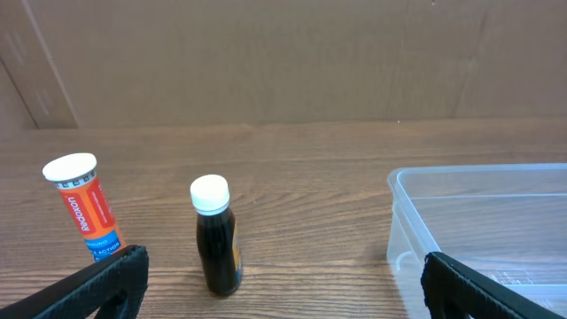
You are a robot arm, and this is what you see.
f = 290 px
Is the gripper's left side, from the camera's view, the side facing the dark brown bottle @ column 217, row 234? yes
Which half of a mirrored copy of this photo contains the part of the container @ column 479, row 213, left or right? left
